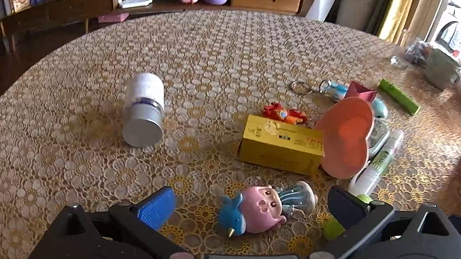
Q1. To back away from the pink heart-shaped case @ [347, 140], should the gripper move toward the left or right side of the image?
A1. Left

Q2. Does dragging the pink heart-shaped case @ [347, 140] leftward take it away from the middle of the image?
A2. No

